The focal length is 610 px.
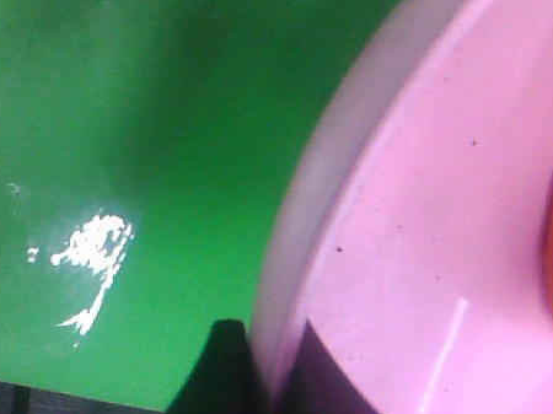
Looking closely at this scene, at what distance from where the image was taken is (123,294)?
19.8 cm

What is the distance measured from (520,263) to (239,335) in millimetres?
78

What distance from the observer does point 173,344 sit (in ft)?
0.704

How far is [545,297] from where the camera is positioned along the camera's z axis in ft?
0.513

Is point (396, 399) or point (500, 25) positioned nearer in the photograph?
point (500, 25)

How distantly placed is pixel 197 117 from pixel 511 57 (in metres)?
0.094

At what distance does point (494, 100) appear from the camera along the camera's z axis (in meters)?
0.124

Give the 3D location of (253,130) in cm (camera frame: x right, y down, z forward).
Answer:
(-0.7, -2.4, 19.3)

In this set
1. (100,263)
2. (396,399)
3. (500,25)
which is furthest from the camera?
(100,263)

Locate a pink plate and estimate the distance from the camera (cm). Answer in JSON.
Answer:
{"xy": [431, 299], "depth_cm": 14.0}

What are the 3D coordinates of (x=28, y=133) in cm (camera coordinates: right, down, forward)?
(-6.8, -2.0, 16.7)

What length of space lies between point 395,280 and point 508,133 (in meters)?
0.039

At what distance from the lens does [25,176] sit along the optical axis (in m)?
0.171

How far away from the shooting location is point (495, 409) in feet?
0.517

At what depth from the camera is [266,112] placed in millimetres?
192

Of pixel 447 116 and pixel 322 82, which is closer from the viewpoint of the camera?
pixel 447 116

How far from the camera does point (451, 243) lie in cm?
13.7
